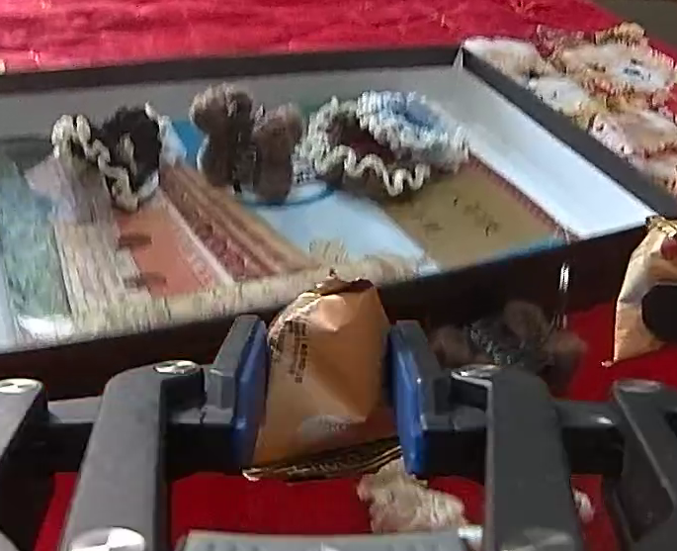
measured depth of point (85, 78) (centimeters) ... 37.5
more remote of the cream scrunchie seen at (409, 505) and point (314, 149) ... point (314, 149)
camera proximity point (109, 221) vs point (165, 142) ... point (109, 221)
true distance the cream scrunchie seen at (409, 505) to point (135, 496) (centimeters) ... 15.2
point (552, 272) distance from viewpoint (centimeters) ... 28.8
